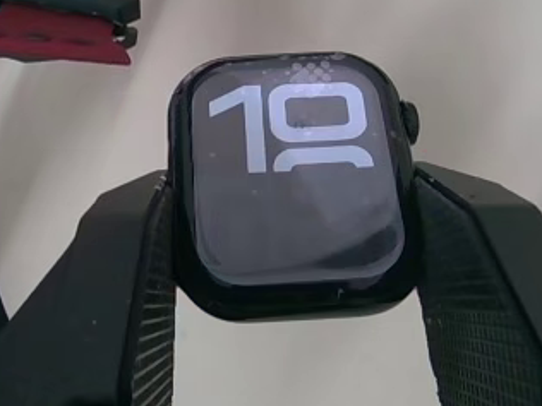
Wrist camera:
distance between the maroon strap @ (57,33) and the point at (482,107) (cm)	9
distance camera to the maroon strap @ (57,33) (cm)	12
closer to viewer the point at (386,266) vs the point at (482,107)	point at (386,266)
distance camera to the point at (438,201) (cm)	9
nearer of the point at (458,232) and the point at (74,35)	point at (458,232)
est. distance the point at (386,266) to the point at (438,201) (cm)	1
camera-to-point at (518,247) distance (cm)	7
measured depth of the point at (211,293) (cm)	9
